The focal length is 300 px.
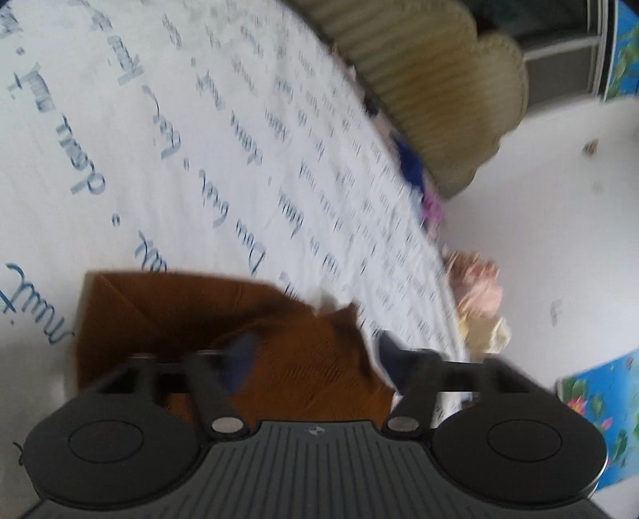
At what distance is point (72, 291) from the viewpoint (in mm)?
102

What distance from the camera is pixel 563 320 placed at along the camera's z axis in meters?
1.620

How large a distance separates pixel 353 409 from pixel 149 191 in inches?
9.88

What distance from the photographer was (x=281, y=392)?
0.641ft

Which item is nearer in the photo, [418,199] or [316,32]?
[316,32]

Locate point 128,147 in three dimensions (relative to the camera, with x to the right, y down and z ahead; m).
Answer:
(-0.106, -0.067, 0.135)

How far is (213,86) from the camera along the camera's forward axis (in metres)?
0.200

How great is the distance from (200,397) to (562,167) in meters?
2.755

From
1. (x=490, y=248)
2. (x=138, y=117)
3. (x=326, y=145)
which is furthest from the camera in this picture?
(x=490, y=248)

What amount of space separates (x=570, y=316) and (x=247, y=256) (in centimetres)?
241.5

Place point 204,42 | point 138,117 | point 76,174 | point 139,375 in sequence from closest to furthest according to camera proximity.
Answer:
point 139,375 < point 76,174 < point 138,117 < point 204,42

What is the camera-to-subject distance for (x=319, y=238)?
0.300 meters

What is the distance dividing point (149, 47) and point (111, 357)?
0.201 m

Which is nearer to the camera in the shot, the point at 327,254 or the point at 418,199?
the point at 327,254

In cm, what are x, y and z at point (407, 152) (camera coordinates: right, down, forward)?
(36.3, -44.8, 107.6)

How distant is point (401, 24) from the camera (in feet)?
2.522

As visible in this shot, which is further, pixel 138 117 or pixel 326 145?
pixel 326 145

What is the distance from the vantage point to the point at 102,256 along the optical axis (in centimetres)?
11.9

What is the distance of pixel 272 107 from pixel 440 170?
1.800m

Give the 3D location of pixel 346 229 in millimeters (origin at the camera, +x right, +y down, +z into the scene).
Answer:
(37, -45, 359)

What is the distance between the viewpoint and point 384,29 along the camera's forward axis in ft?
2.607

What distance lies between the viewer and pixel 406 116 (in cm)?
127.6

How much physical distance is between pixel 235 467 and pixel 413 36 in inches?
49.01
